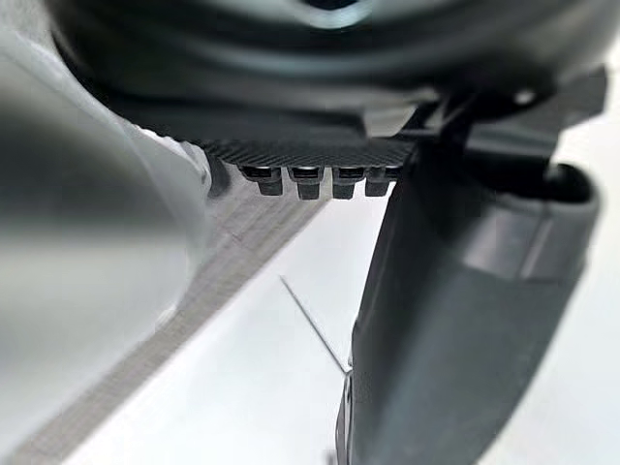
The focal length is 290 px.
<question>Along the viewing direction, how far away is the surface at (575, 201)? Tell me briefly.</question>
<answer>Maybe 4.7 centimeters.</answer>
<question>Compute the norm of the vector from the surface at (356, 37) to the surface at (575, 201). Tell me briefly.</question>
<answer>It's about 4.3 centimeters.</answer>
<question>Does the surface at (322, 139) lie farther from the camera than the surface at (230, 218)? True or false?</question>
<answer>false</answer>
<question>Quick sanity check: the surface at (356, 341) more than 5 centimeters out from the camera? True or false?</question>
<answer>true</answer>
